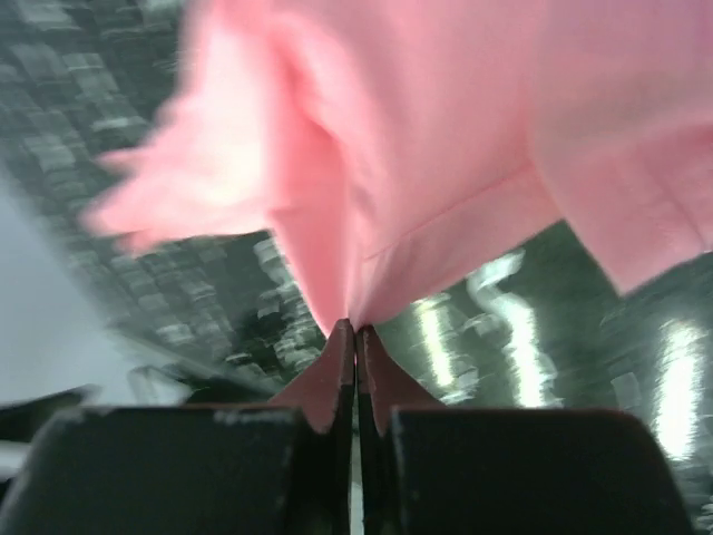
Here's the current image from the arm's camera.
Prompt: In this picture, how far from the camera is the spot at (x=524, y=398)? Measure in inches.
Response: Looks like 10.8 in.

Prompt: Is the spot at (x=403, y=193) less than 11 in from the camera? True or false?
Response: True

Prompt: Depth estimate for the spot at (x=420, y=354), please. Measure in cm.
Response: Close to 30.9 cm.

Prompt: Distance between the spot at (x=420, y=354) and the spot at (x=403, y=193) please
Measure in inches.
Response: The distance is about 6.3 in.

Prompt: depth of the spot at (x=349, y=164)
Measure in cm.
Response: Around 20.0 cm.

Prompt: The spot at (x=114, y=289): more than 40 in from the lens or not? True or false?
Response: False

